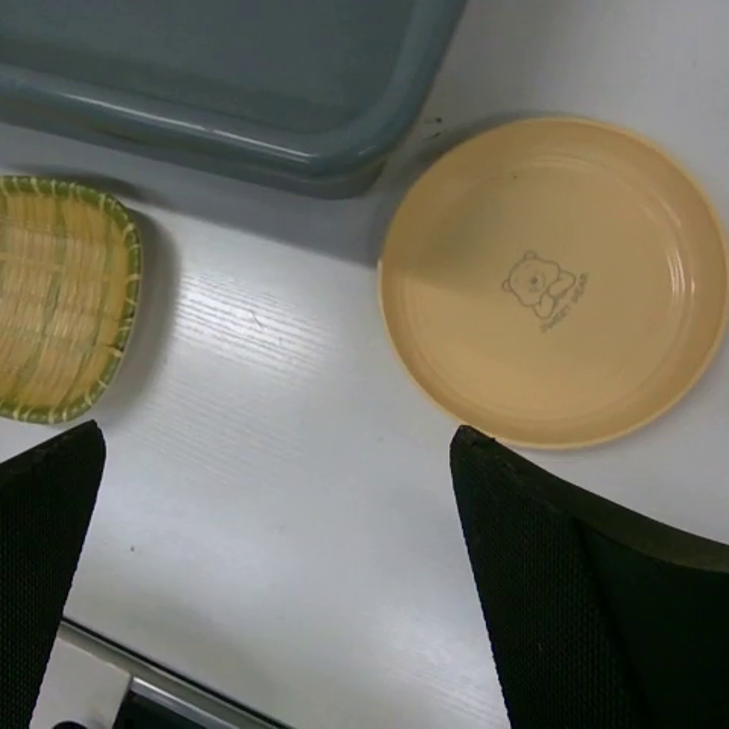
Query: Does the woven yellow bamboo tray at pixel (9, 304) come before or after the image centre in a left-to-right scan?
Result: before
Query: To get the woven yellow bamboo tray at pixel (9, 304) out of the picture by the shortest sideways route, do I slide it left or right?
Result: left
